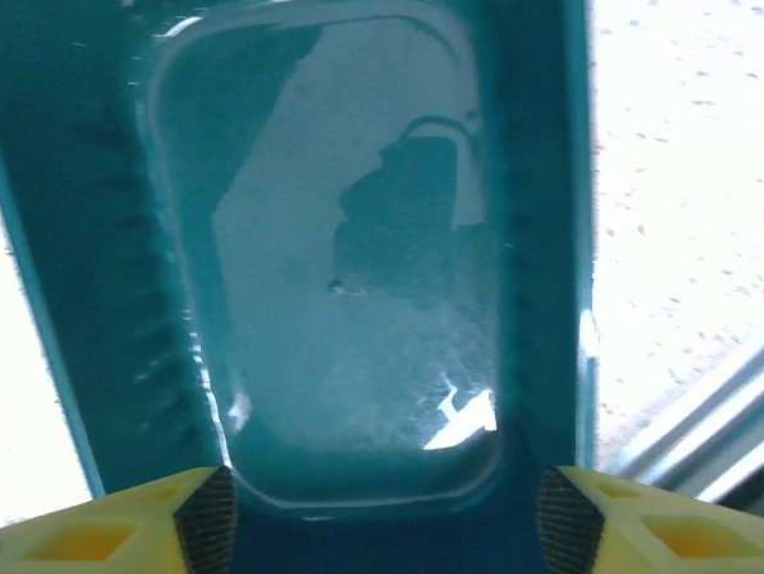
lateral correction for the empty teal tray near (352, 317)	left
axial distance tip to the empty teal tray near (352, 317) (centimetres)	11.9
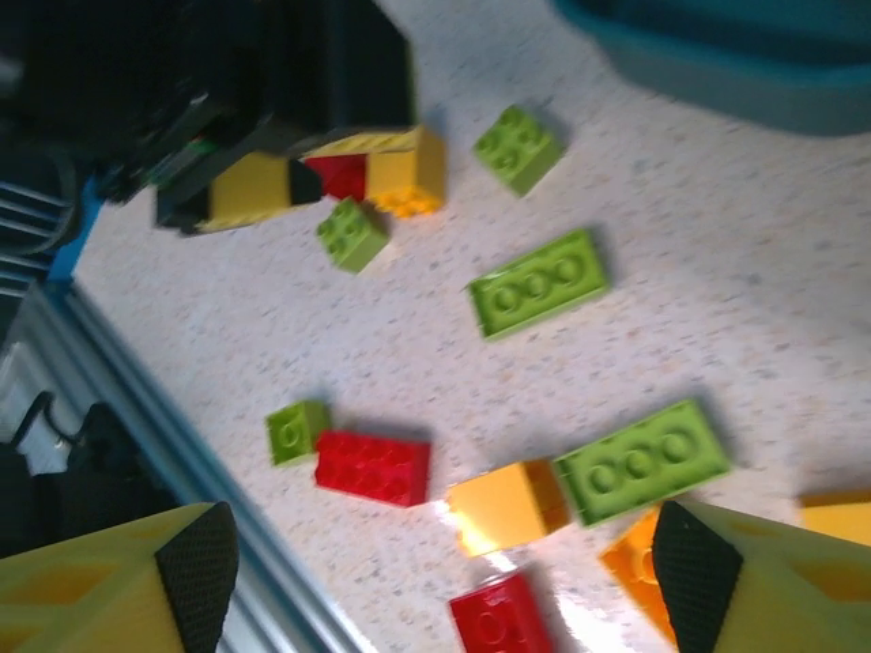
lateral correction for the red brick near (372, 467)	left
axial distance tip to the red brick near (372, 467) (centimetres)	14.8
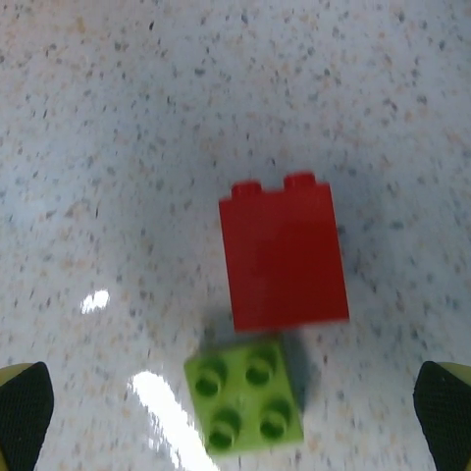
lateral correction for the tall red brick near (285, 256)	right
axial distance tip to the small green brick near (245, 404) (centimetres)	1.5
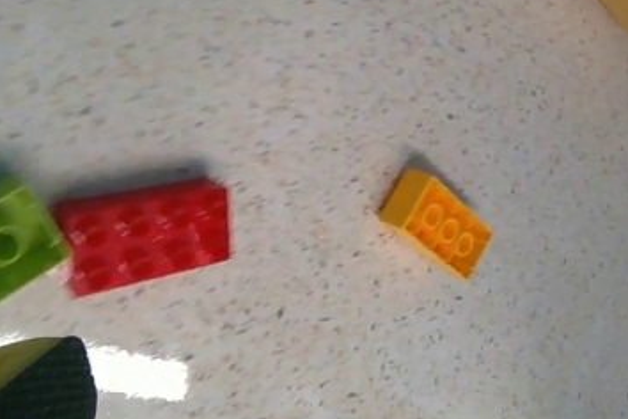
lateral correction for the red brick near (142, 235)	left
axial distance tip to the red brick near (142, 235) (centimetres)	14.0
